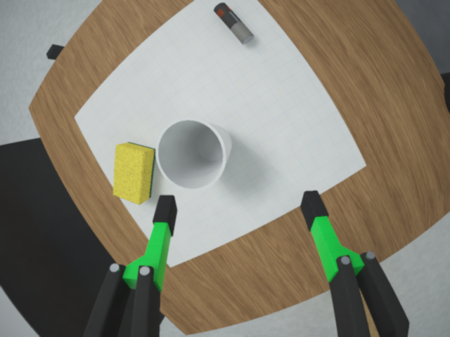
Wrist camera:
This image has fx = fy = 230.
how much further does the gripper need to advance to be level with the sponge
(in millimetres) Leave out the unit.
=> 168
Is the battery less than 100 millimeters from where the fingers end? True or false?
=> False
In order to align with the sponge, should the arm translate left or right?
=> left
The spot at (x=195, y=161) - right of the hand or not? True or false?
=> False
